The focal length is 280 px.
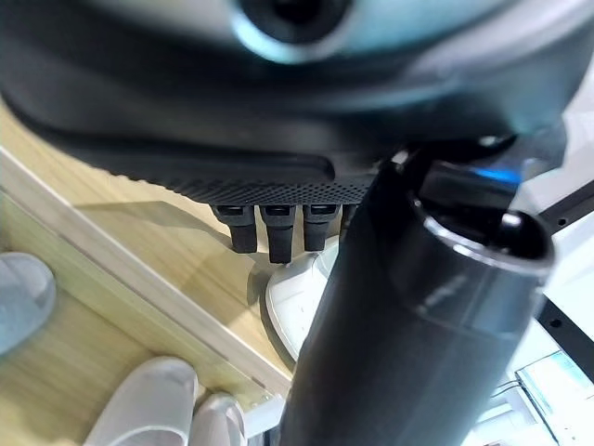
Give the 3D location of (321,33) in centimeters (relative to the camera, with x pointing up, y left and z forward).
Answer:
(3.0, -0.2, 4.1)

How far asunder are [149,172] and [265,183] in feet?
0.09

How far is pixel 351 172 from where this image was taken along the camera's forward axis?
0.07 metres

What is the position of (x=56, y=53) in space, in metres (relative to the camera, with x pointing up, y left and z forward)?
(0.027, 0.038, 0.041)

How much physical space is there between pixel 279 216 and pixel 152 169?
6.8cm

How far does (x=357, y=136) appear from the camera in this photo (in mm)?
54

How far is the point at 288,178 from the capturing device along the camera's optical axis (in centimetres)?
6.8

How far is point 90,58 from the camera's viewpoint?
4.3 cm

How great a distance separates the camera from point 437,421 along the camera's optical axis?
6.3 centimetres

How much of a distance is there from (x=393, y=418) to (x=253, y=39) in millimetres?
79

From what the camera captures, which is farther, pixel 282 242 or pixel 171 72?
pixel 282 242

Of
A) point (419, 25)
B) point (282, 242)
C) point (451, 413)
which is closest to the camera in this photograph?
point (419, 25)

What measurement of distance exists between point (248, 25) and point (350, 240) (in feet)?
0.15

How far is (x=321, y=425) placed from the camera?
0.231ft

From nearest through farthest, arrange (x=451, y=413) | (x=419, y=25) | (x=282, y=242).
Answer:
(x=419, y=25) → (x=451, y=413) → (x=282, y=242)

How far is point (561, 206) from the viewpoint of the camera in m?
0.40

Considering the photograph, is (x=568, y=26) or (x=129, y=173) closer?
(x=568, y=26)

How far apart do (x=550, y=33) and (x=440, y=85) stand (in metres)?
0.02

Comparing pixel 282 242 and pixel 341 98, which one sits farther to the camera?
pixel 282 242

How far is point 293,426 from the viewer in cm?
7.8

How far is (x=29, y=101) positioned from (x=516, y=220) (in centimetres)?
9.4

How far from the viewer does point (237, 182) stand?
0.241 feet

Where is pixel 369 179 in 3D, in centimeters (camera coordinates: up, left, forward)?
(1.4, -1.5, 7.1)
